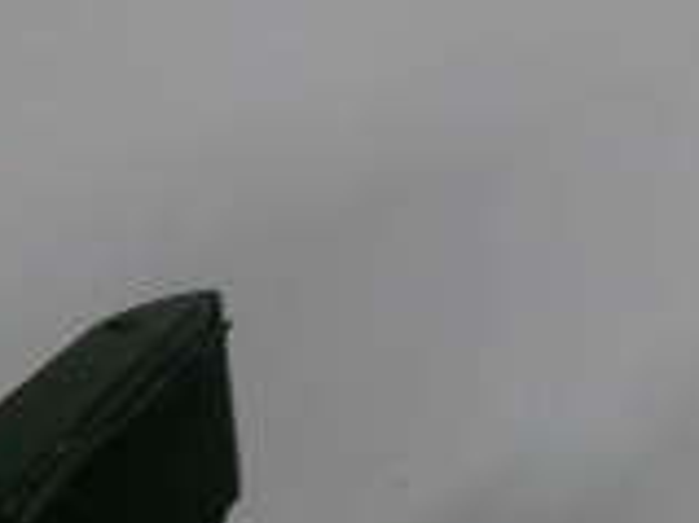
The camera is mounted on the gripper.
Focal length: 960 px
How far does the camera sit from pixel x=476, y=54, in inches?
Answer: 8.0in
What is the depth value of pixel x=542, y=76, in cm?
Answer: 19.7cm
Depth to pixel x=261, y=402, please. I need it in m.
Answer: 0.155m
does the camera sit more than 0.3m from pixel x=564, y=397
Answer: No
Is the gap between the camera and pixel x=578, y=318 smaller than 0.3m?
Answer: Yes
